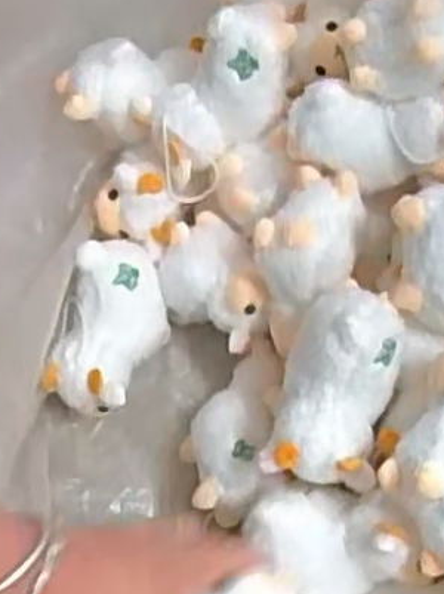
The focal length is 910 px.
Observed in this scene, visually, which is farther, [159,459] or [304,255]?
[159,459]

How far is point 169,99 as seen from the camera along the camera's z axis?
2.131 ft

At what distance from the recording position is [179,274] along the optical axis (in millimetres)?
649

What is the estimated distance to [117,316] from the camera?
644mm

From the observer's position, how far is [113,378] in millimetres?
627

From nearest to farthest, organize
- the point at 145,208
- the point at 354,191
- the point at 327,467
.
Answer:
the point at 327,467
the point at 354,191
the point at 145,208

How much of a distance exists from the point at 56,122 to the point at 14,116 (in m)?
0.036

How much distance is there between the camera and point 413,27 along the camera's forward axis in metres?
0.553

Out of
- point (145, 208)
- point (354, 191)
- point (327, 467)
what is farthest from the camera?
point (145, 208)

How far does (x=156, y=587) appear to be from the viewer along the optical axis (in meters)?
0.482

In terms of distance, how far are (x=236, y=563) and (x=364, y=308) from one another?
0.168m

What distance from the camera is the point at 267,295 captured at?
0.615 m

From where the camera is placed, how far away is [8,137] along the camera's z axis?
71.4 centimetres

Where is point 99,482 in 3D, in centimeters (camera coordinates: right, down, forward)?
(-8.9, 13.4, 65.9)

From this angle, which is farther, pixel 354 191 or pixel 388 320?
pixel 354 191

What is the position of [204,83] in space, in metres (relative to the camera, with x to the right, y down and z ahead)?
(-0.010, -0.141, 0.637)

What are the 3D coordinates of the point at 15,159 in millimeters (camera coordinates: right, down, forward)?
(-156, -103, 734)

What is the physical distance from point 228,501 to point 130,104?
11.23 inches

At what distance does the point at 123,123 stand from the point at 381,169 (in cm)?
19.2

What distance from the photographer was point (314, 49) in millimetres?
647

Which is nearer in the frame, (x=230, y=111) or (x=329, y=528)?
(x=329, y=528)

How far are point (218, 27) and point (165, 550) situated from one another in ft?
1.096

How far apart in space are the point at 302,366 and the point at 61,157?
0.300 meters
